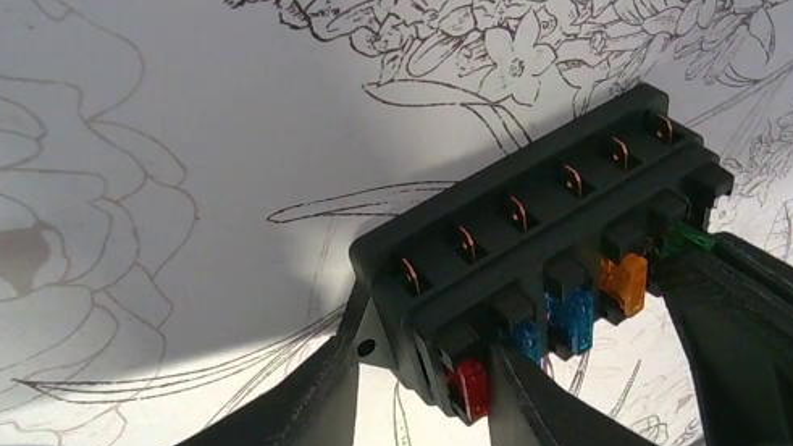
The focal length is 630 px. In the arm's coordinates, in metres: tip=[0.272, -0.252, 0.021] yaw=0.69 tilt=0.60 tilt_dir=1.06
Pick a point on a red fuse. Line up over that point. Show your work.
Red fuse: pixel (467, 390)
Spot straight below the gripper: (400, 349)
Gap right in the picture ≈ 0.005 m
Gap up in the picture ≈ 0.002 m
Picture right, in the arm's axes = (cos(yaw), sin(yaw)) = (cos(0.69), sin(0.69)) = (0.771, 0.637)
Picture up, in the arm's axes = (-sin(yaw), cos(yaw)) = (-0.637, 0.771)
Move = gap right × picture right + gap up × picture up = 0.005 × (0.771, 0.637) + 0.002 × (-0.637, 0.771) = (0.003, 0.005) m
New position = tip + move = (0.272, -0.252) + (0.003, 0.005) = (0.275, -0.247) m
Distance to move = √(0.003² + 0.005²) = 0.006 m
Lined up to begin with (within 0.02 m)? 0.006 < 0.02, so yes
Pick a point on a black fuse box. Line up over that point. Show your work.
Black fuse box: pixel (538, 233)
Spot straight below the gripper: (400, 349)
Gap right in the picture ≈ 0.035 m
Gap up in the picture ≈ 0.024 m
Picture right, in the arm's axes = (cos(yaw), sin(yaw)) = (cos(0.69), sin(0.69)) = (0.771, 0.637)
Picture up, in the arm's axes = (-sin(yaw), cos(yaw)) = (-0.637, 0.771)
Move = gap right × picture right + gap up × picture up = 0.035 × (0.771, 0.637) + 0.024 × (-0.637, 0.771) = (0.012, 0.041) m
New position = tip + move = (0.272, -0.252) + (0.012, 0.041) = (0.284, -0.211) m
Distance to move = √(0.012² + 0.041²) = 0.043 m
Lined up to begin with (within 0.02 m)? 0.043 ≥ 0.02, so no
